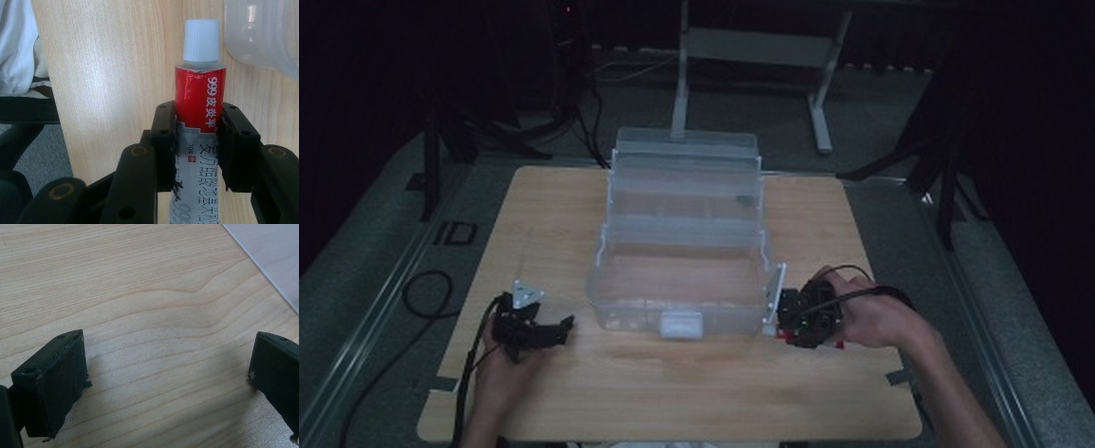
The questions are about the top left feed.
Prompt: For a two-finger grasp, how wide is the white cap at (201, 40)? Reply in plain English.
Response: Roughly 1.4 cm.

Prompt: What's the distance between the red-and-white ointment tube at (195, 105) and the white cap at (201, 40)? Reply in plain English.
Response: It's about 2.7 cm.

